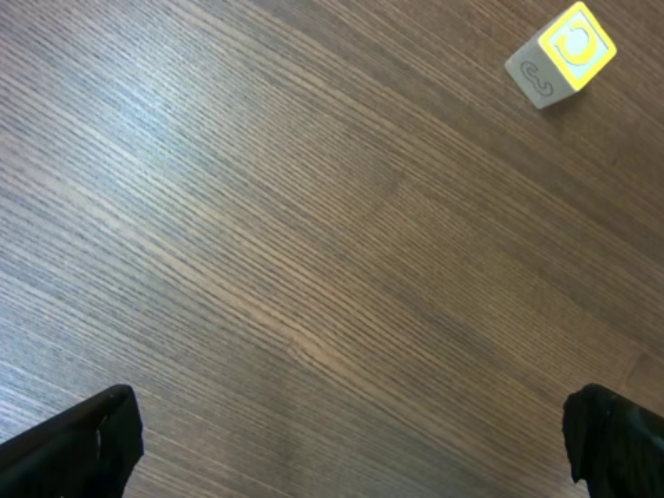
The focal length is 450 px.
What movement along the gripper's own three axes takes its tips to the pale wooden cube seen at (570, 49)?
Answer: Should be 93 millimetres right, 65 millimetres up and 147 millimetres forward.
